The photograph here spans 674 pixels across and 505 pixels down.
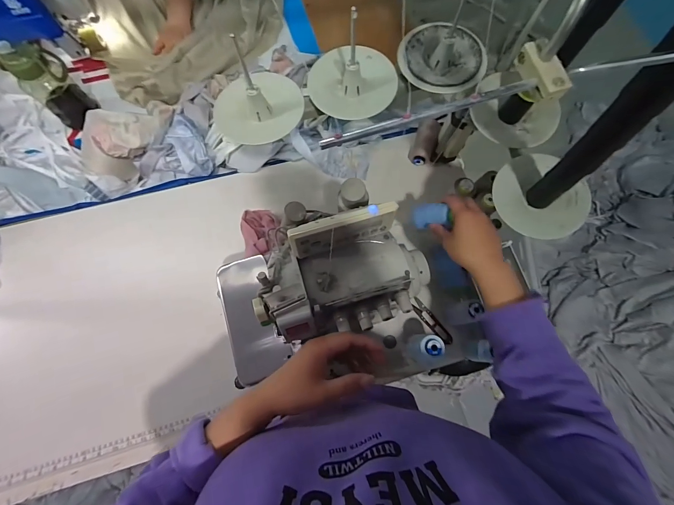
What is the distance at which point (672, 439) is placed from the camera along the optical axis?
1.21 meters

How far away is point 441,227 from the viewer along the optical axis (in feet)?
1.72

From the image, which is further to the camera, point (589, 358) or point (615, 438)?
point (589, 358)

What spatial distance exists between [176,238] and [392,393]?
62.9 cm

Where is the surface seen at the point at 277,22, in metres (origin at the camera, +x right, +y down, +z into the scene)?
(-0.171, -0.664, 0.917)

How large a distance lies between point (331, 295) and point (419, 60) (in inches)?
14.27

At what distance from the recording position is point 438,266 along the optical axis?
0.68 metres

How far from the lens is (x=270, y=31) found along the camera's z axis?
0.91 meters

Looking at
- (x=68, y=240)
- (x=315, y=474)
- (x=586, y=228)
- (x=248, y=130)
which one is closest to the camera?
(x=315, y=474)

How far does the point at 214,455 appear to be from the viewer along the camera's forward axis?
32.5cm

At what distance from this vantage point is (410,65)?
0.45 meters

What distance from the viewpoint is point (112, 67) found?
882mm

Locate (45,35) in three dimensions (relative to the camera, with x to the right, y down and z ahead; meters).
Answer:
(-0.656, -0.489, 0.717)

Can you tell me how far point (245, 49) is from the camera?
2.875 ft

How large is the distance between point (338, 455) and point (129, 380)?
65.7 cm

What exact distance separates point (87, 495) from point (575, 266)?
1984 millimetres

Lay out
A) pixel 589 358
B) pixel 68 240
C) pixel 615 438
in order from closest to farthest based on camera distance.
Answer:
pixel 615 438
pixel 68 240
pixel 589 358

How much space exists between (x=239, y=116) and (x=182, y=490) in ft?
1.44

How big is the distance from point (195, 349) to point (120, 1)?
1008 mm

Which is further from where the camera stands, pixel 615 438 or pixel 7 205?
pixel 7 205

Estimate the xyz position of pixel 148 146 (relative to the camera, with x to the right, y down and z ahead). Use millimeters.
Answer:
(-460, -257, 774)

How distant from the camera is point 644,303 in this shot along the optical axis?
1.29 metres

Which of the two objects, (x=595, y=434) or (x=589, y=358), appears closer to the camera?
(x=595, y=434)
